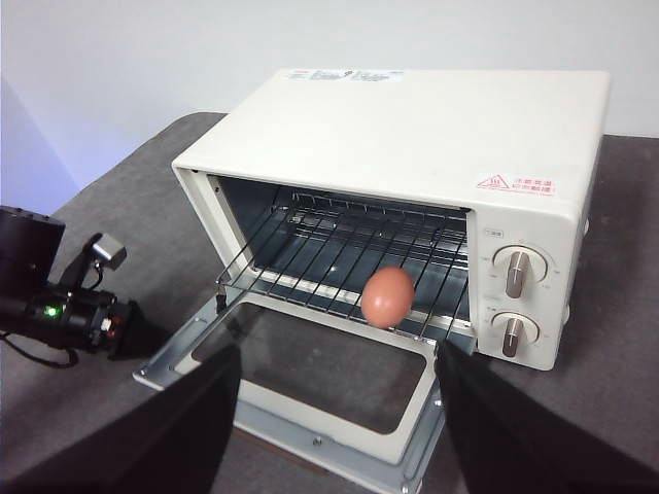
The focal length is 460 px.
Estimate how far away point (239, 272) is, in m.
0.550
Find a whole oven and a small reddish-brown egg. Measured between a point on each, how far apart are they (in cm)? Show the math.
Whole oven: pixel (432, 124), depth ≈ 40.3 cm
Small reddish-brown egg: pixel (388, 296), depth ≈ 41.0 cm
Gap in the image plane ≈ 15.6 cm
Depth gap = 41.0 − 40.3 = 0.7 cm
Distance = √(gap in the image plane² + depth gap²) = √(15.6² + 0.7²) = 15.6 cm
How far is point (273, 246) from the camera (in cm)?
57.6
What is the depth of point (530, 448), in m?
0.073
